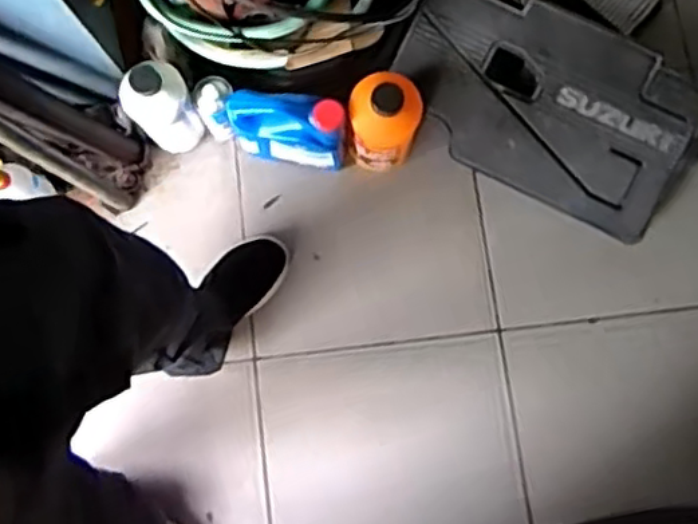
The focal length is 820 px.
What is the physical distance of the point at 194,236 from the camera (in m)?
1.400

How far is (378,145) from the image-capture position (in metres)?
1.239

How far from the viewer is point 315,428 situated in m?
1.394

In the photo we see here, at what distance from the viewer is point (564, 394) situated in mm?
1383

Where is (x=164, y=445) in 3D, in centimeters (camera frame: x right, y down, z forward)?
(-29.8, 28.5, 136.5)

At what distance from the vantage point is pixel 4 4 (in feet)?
3.245

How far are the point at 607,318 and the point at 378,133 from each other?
49.6 centimetres

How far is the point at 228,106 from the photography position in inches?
48.48

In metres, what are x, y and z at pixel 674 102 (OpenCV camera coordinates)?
(0.502, -0.252, 1.271)

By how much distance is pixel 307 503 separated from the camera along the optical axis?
139.2 centimetres

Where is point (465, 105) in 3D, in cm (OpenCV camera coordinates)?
(19.0, -26.1, 133.2)

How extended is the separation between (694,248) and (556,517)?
483 millimetres

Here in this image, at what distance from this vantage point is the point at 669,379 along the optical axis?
4.526 feet

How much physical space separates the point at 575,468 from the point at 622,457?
0.252ft

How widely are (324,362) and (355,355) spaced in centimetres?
5.2

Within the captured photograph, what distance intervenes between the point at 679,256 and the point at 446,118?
43.4cm

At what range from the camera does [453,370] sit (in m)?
1.391

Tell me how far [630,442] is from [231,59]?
881 mm
